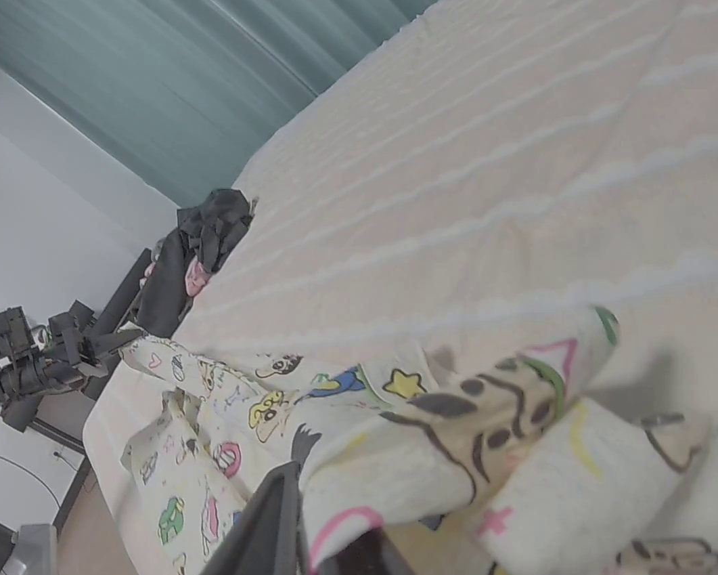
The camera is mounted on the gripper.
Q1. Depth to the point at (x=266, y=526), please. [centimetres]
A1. 6.0

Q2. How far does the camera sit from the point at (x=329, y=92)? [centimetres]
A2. 117.0

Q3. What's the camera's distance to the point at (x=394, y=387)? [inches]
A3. 7.1

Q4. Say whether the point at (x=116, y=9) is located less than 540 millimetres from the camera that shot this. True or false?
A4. False.

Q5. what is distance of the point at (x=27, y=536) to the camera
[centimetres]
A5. 30.2

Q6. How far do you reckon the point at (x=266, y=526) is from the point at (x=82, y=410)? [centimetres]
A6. 286.1

